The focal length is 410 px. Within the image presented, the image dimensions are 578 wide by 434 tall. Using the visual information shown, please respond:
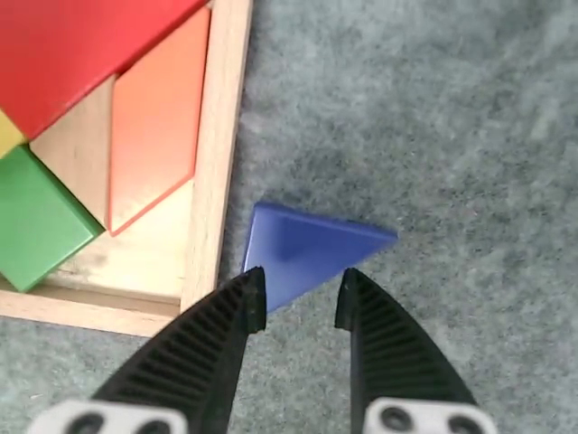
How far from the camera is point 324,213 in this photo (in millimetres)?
138

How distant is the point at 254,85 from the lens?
0.415 ft

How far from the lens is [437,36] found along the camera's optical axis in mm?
122

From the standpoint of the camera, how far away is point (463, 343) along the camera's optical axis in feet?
0.50

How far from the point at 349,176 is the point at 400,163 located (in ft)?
0.06

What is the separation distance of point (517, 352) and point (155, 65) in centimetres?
15.9

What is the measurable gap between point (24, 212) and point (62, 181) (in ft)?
0.05

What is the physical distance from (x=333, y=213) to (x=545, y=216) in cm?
7.2

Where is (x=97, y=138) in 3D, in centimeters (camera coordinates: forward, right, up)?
(12.2, -6.0, 2.3)

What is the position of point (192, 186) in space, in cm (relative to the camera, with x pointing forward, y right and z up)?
(12.9, -3.3, 1.0)

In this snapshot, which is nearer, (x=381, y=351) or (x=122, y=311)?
(x=381, y=351)

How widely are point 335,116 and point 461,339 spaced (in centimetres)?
9.5

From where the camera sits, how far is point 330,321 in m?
0.15

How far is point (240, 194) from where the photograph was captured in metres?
0.14

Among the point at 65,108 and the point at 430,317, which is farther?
the point at 430,317

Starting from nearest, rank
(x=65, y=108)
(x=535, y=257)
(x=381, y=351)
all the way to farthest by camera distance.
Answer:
(x=381, y=351) → (x=65, y=108) → (x=535, y=257)

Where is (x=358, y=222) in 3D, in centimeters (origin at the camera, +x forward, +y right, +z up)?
(13.8, 2.1, -0.2)

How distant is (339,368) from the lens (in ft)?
0.51

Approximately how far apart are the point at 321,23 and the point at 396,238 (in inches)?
2.77

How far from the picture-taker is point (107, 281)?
143mm

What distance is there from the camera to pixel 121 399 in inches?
2.96

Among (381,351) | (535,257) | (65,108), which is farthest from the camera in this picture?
(535,257)

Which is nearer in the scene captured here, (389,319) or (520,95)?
(389,319)
